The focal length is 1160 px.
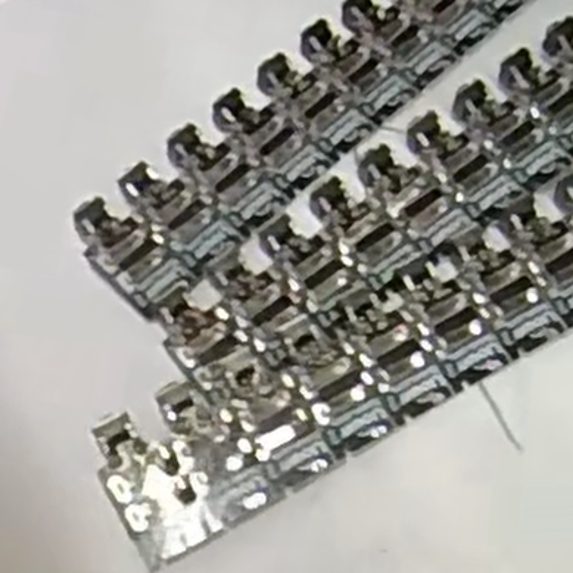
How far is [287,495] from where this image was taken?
181 mm

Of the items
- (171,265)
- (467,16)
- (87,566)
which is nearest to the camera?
(87,566)

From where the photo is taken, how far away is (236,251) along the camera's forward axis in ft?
0.657

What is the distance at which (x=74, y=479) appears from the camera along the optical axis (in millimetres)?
181

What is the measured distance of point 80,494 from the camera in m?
0.180

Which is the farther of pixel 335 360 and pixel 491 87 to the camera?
pixel 491 87

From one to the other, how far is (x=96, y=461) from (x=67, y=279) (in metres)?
0.036

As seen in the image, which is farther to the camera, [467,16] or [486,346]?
[467,16]

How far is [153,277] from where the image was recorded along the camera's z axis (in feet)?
0.655

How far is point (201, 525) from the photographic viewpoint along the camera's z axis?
18.0 cm

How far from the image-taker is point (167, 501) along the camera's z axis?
7.07 inches

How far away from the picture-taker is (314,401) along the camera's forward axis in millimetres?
185

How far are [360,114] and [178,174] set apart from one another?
3.5 centimetres

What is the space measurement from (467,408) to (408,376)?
0.011 meters

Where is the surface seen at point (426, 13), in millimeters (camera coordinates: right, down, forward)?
(27, -52, 220)

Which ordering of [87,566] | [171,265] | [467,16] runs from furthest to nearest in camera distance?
[467,16], [171,265], [87,566]

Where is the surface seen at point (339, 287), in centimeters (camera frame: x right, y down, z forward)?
(0.9, 0.0, 19.4)

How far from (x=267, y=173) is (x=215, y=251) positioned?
0.057ft

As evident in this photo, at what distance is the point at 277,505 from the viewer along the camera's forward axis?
0.592 ft

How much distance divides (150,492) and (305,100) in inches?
3.08

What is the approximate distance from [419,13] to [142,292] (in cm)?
7.6

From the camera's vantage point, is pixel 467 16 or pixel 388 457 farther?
pixel 467 16

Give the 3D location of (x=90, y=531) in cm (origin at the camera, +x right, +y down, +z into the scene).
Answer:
(-3.0, 3.8, 17.9)
